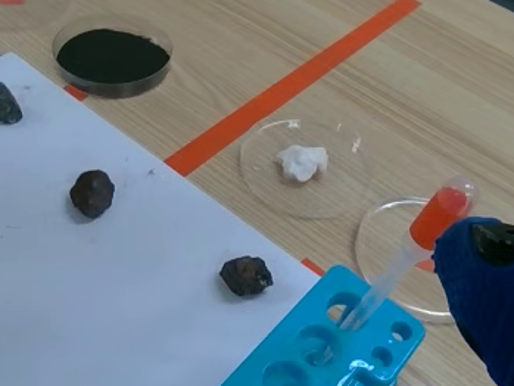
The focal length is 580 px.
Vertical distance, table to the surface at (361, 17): 0 inches
